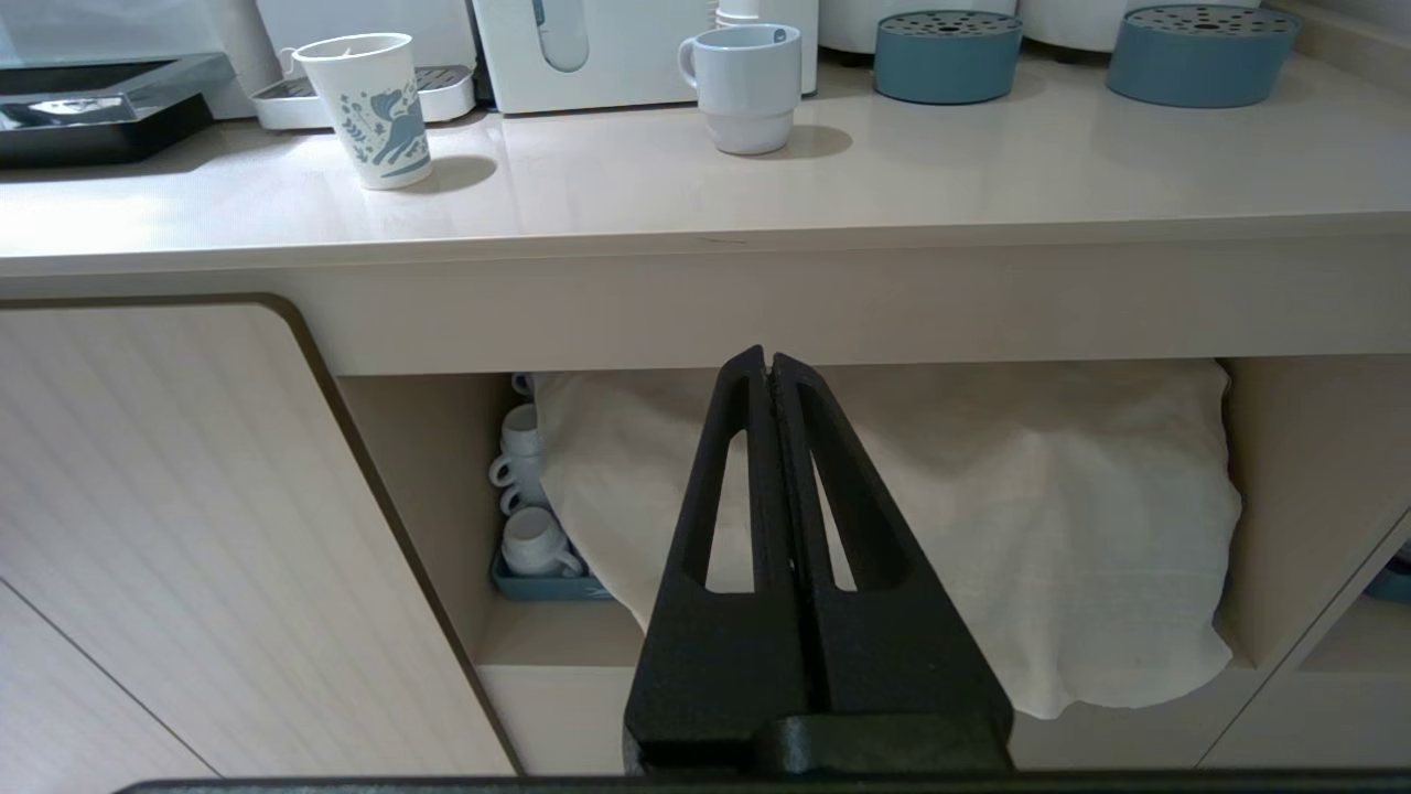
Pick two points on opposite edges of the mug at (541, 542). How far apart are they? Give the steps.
True span ≈ 7.5 cm
Edges: (541, 576), (543, 509)
Span in pixels = sqrt((543 - 541)^2 + (576 - 509)^2) = 67 px
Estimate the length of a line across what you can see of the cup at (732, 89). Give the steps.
True span ≈ 7.4 cm
Edges: (696, 89), (800, 89)
Span in pixels = 800 - 696 = 104 px
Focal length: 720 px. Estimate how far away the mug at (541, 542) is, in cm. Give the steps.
Distance from the camera = focal length * true span / span in pixels = 720 * 7.5 / 67 = 80.6 cm
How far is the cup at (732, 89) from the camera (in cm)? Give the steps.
Distance from the camera = focal length * true span / span in pixels = 720 * 7.4 / 104 = 51.2 cm
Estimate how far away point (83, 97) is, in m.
0.552
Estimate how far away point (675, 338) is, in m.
0.495
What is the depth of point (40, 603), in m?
0.717
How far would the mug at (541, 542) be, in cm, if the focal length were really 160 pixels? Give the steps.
Distance from the camera = focal length * true span / span in pixels = 160 * 7.5 / 67 = 17.9 cm
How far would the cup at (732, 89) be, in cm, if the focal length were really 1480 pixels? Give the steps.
Distance from the camera = focal length * true span / span in pixels = 1480 * 7.4 / 104 = 105.3 cm
